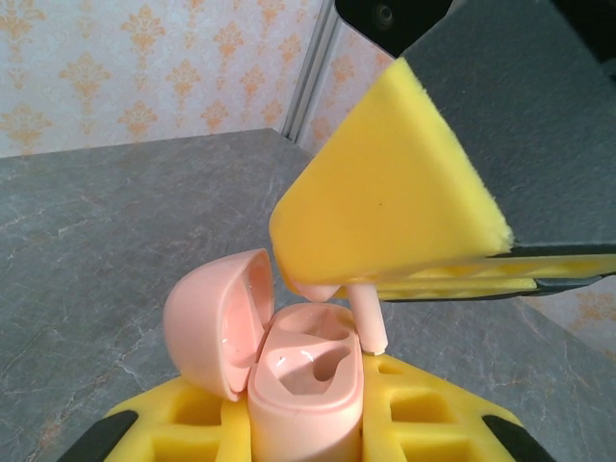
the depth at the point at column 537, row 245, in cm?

5.3 centimeters

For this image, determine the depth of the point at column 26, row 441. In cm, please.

24.1 centimeters

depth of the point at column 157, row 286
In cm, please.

37.2 centimeters

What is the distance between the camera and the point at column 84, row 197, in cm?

43.9 centimeters

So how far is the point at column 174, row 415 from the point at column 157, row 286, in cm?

33.1 centimeters

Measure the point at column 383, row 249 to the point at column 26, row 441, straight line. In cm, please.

29.2 centimeters

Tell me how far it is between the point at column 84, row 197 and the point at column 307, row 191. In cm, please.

45.1 centimeters

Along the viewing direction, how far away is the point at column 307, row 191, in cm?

6.9 centimeters

